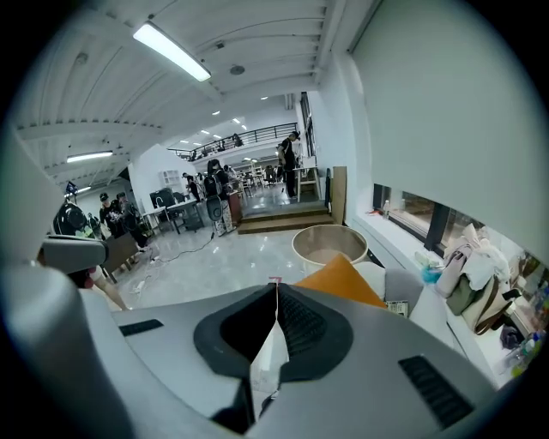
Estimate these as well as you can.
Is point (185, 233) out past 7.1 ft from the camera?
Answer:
Yes.
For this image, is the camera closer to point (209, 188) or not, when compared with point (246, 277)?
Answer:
No.
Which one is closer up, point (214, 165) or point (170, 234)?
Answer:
Point (214, 165).
